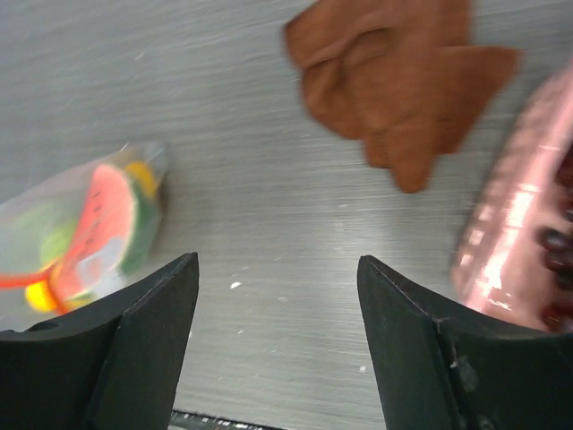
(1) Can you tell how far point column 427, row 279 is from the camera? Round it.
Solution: Roughly 38 centimetres.
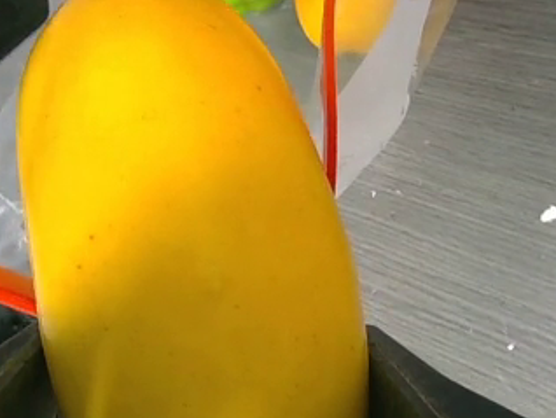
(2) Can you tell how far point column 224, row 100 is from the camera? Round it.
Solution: Roughly 11 centimetres.
